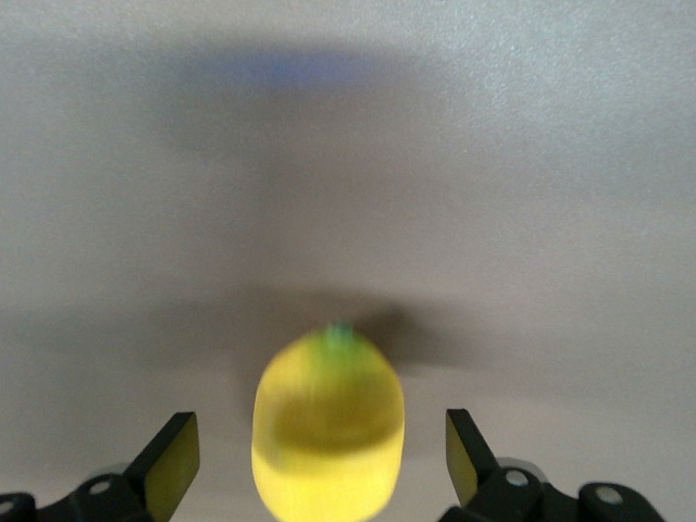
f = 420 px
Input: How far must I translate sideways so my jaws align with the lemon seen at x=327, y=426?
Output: I'd say 0.3 cm to the right.
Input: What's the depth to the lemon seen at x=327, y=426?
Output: Its depth is about 13.9 cm.
